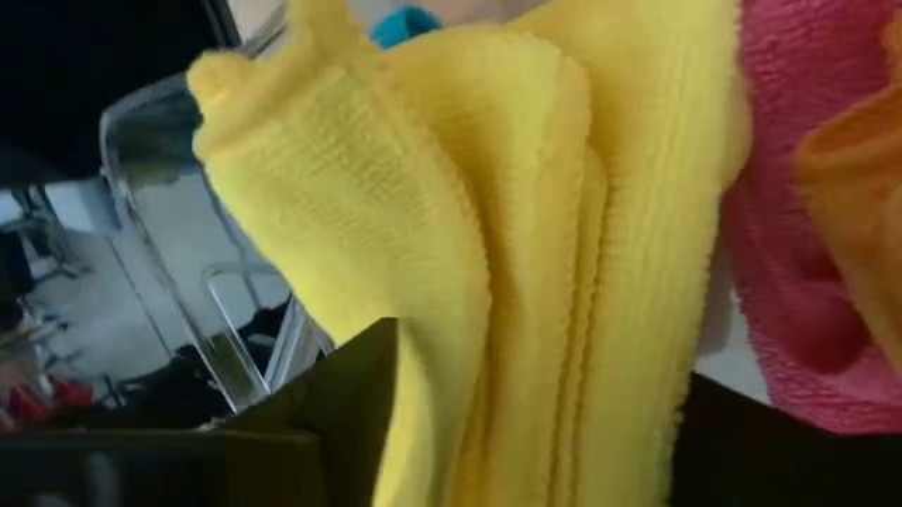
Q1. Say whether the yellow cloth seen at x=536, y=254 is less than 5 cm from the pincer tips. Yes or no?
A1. Yes.

